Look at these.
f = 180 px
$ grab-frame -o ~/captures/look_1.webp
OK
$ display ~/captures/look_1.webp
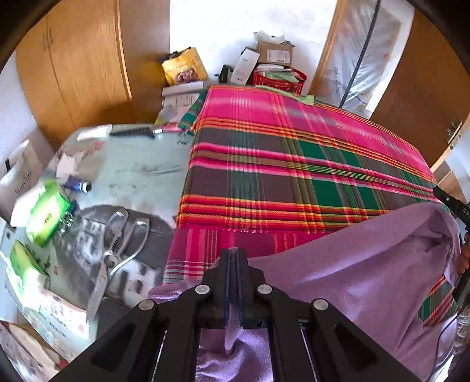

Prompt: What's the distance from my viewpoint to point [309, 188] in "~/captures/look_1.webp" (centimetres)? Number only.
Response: 19.4

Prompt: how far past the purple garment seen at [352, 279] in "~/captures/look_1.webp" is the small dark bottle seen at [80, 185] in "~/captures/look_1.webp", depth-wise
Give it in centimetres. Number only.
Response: 16.9

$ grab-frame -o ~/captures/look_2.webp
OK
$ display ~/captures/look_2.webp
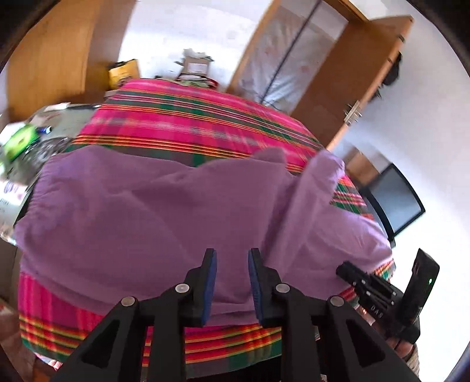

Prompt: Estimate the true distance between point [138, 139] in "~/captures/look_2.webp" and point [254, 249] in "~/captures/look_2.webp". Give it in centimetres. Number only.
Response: 26.0

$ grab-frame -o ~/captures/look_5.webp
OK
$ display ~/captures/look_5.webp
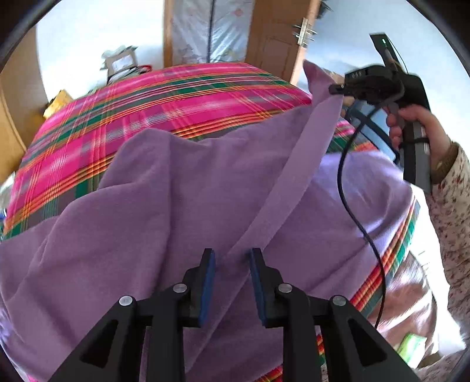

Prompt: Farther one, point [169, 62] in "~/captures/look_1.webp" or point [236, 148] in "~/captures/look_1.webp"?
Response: point [169, 62] in "~/captures/look_1.webp"

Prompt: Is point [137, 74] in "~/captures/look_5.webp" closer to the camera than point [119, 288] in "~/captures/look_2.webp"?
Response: no

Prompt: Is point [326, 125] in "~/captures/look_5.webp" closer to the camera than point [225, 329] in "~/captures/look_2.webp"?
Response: no

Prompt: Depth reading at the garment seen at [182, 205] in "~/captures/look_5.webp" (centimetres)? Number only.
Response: 14.7

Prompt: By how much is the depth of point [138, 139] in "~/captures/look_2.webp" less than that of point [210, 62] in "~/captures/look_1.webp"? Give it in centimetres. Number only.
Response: 60.6

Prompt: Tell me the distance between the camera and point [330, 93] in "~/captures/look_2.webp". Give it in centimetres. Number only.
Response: 111.0

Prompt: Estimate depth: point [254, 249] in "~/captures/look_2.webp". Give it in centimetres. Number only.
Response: 11.3

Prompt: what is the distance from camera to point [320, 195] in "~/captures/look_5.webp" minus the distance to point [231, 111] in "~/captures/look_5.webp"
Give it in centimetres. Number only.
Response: -8.9

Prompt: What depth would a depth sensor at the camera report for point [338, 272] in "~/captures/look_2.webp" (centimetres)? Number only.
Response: 22.0

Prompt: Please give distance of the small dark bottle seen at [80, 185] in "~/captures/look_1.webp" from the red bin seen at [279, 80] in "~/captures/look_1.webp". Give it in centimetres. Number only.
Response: 94.3

